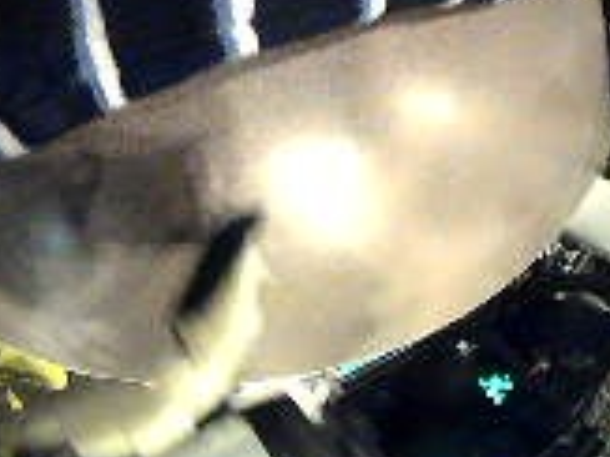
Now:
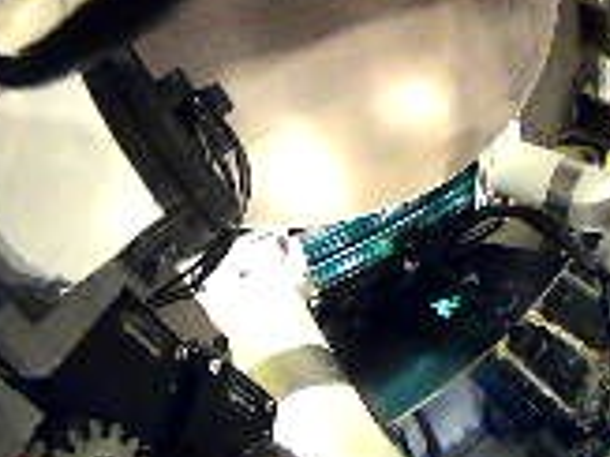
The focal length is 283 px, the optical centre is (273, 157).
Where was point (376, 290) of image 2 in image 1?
[418, 371]
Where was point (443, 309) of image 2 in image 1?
[495, 391]
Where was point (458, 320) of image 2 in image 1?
[515, 412]
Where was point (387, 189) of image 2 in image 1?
[483, 285]
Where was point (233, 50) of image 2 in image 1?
out of view
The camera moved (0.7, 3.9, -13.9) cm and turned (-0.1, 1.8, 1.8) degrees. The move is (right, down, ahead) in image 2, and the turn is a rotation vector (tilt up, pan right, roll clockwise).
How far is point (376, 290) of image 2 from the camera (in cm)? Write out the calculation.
Match in image 1: (418, 371)
Lens distortion: too large to triangulate
Depth ~ 41.1 cm
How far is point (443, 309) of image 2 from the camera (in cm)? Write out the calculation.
Match in image 1: (495, 391)
Lens distortion: too large to triangulate
Depth ~ 34.5 cm
